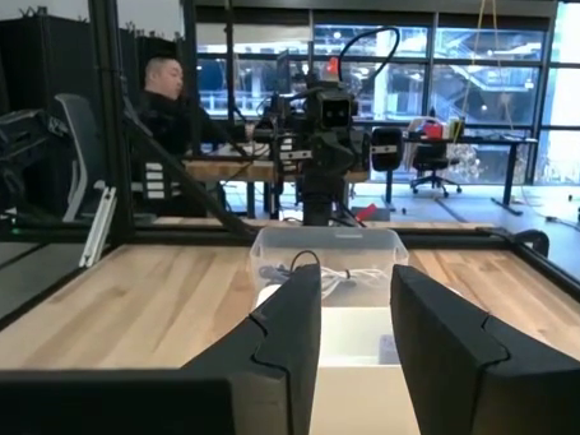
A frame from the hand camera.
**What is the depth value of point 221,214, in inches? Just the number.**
30

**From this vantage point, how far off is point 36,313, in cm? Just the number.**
52

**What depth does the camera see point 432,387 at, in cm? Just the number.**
8

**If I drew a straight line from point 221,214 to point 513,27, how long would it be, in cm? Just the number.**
461

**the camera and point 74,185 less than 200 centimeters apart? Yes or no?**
yes

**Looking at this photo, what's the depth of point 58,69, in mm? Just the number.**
3238

